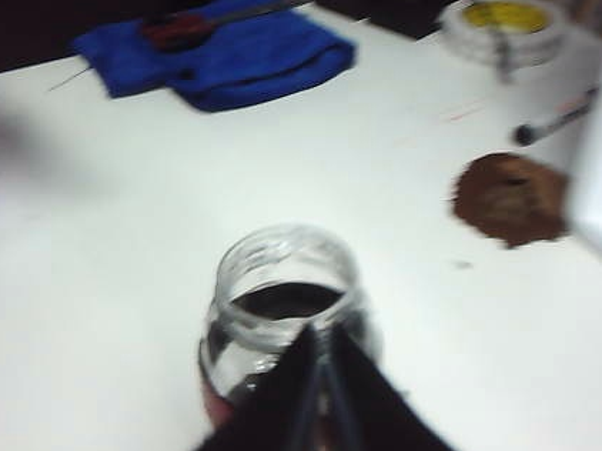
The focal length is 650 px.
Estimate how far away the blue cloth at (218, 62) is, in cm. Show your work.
Real size: about 23.4 cm
Endpoints: (96, 70), (352, 54)
Size in the image = sqrt((352 - 96)^2 + (70 - 54)^2) = 256 px
Depth = focal length * real size / size in the image = 650 * 23.4 / 256 = 59.4 cm
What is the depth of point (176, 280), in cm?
38.5
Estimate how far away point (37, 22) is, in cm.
251.0
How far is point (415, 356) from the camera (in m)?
0.338
